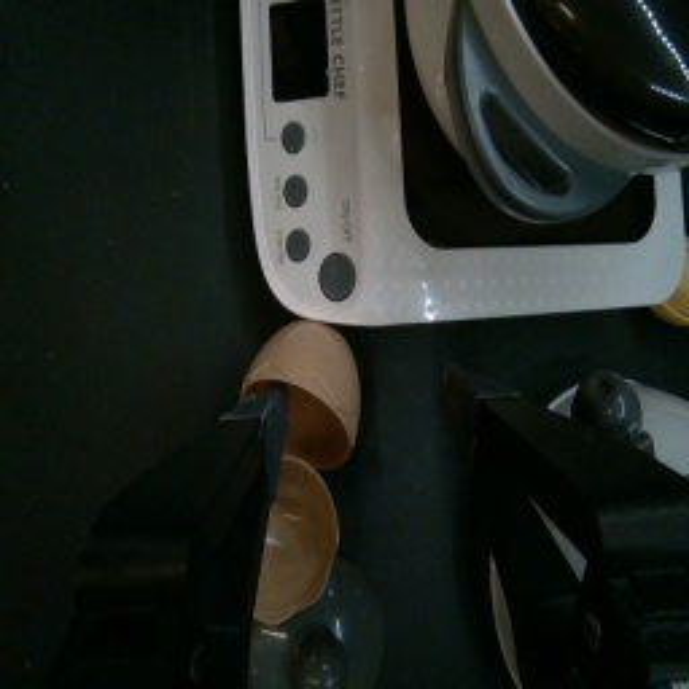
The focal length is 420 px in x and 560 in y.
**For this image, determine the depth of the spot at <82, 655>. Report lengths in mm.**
65 millimeters.

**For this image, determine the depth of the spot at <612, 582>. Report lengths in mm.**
70 millimeters.

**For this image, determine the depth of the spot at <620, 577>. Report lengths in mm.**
70 millimeters.

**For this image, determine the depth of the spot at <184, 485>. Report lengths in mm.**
83 millimeters.

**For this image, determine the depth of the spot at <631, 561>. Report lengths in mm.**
70 millimeters.

